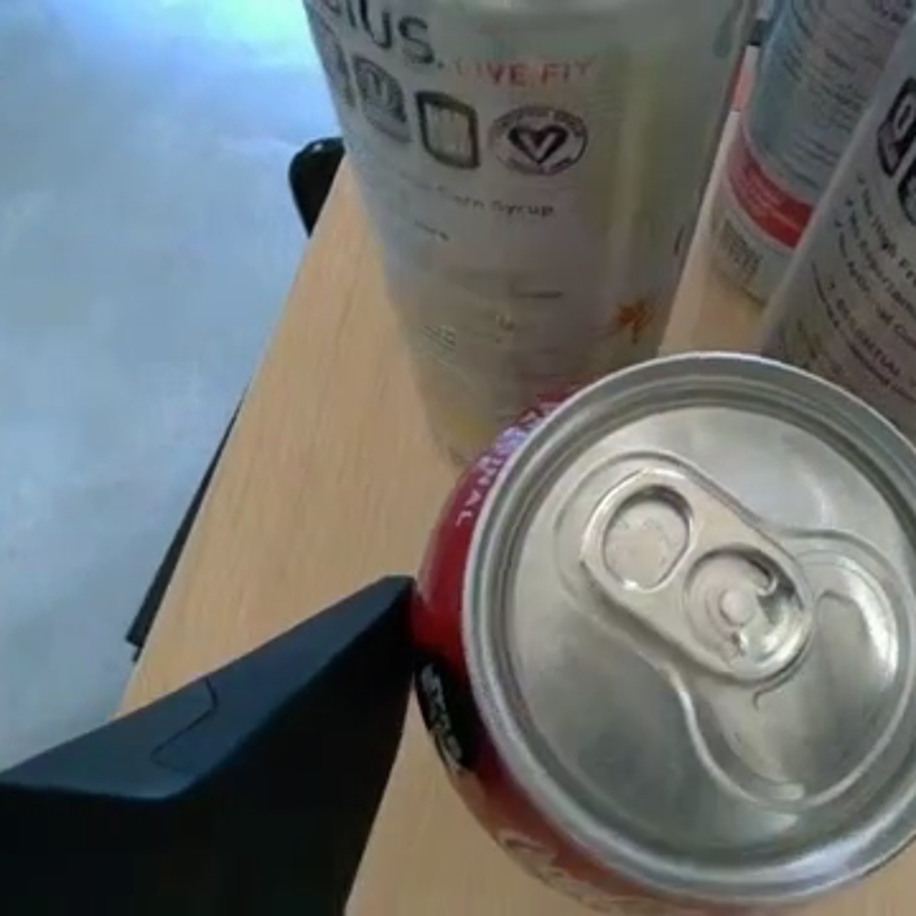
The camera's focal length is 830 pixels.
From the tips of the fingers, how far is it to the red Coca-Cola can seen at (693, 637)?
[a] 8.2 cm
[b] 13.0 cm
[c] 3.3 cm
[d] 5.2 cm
[c] 3.3 cm
